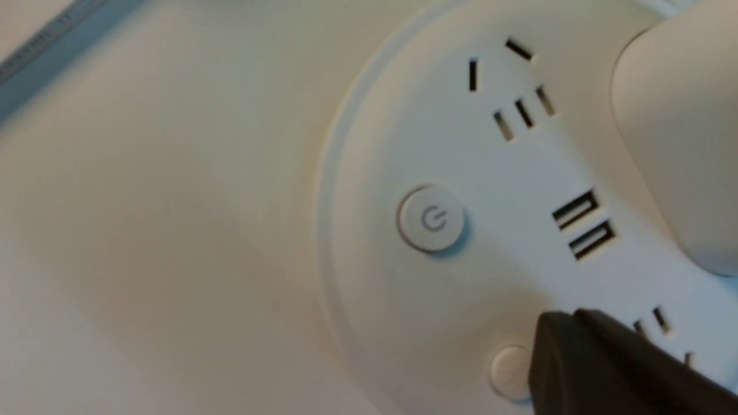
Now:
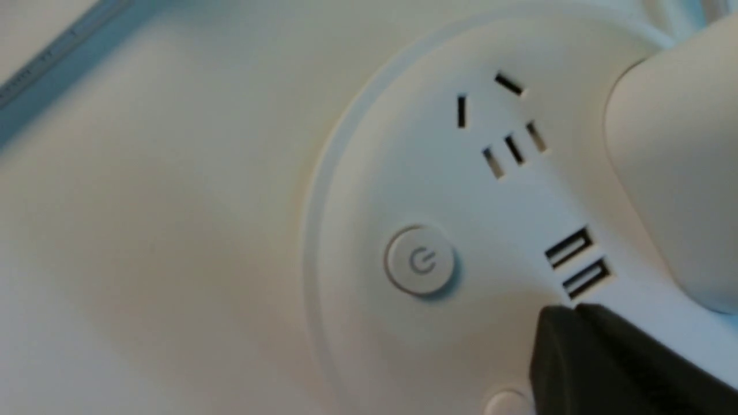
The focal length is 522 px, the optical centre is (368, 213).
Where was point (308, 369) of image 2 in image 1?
[319, 331]
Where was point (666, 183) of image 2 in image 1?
[670, 144]
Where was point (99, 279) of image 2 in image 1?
[117, 240]
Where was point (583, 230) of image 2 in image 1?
[590, 193]
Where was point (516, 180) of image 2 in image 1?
[526, 143]
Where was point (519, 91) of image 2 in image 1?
[528, 56]
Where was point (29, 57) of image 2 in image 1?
[49, 22]
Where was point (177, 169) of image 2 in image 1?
[193, 134]
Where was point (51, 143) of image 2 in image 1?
[70, 107]
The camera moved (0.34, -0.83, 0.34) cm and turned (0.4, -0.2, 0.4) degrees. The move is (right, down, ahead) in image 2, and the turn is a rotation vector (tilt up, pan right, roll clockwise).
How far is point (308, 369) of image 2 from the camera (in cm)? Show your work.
Same point in image 1: (319, 331)
Lens distortion: small
Without the rotation = (319, 331) rotated by (-0.4, 0.2, -0.4) degrees = (322, 335)
Disparity in y = 335 - 369 = -34 px
Pixels from centre = 335 - 213 = 122 px
Depth = (focal length * move down - pixels from centre * move ahead) / disparity = (522 * (-0.83) - 122 * 0.34) / (-34) = (-433.26 - 41.48) / (-34) = -474.74 / (-34) = 14.0 cm
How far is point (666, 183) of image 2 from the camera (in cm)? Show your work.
Same point in image 1: (670, 144)
Lens distortion: small
Without the rotation = (670, 144) rotated by (-0.4, 0.2, -0.4) degrees = (672, 145)
Disparity in y = 145 - 183 = -38 px
Pixels from centre = 145 - 213 = -68 px
Depth = (focal length * move down - pixels from centre * move ahead) / disparity = (522 * (-0.83) - (-68) * 0.34) / (-38) = (-433.26 - (-23.12)) / (-38) = -410.14 / (-38) = 10.8 cm
